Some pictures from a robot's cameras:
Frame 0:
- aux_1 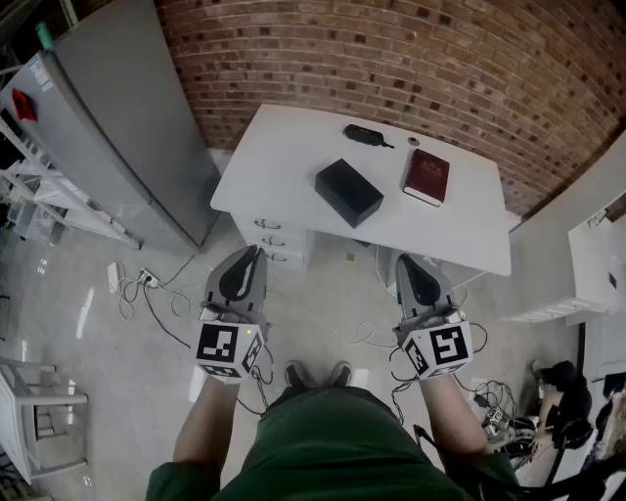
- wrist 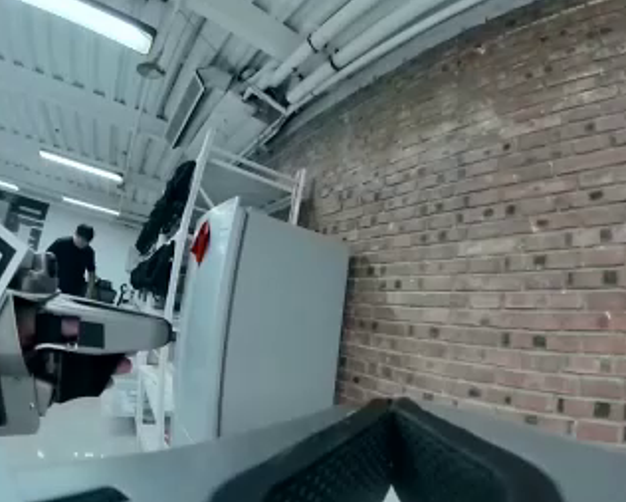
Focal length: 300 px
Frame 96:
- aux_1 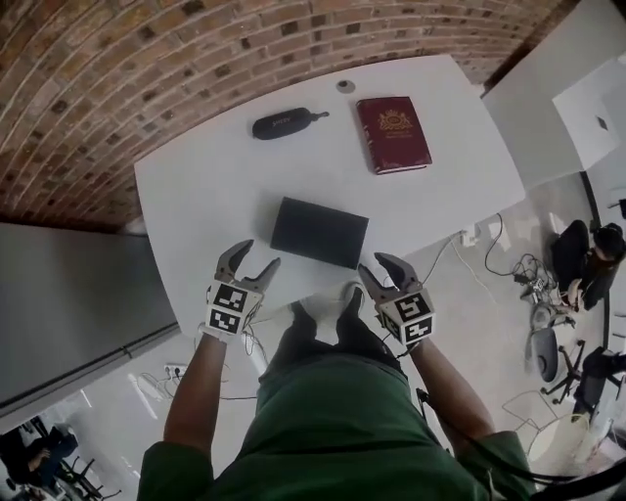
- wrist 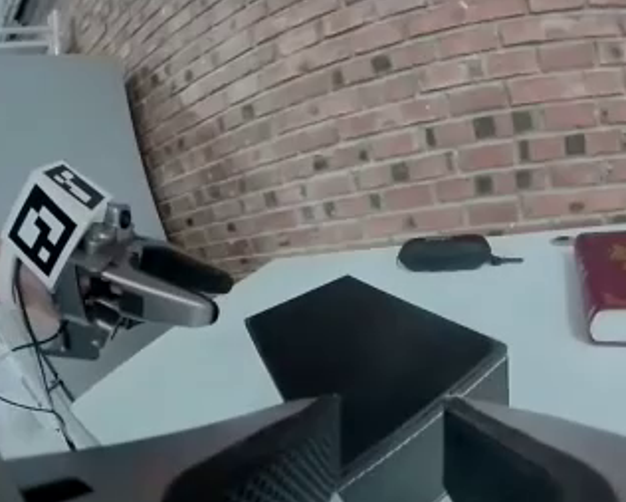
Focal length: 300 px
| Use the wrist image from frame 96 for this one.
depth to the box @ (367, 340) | 20 cm. |
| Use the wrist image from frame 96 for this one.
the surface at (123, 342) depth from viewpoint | 85 cm. |
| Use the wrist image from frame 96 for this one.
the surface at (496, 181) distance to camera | 52 cm. |
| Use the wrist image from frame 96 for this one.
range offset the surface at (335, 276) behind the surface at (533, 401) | 42 cm. |
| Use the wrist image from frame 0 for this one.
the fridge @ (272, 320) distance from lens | 109 cm. |
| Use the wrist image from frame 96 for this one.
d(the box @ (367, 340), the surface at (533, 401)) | 16 cm. |
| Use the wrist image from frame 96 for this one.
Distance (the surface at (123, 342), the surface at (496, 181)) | 108 cm. |
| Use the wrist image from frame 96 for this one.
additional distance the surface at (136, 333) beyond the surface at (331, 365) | 70 cm. |
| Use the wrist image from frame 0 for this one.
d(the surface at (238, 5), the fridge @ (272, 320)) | 187 cm. |
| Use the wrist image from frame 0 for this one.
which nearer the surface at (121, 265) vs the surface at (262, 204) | The surface at (262, 204). |
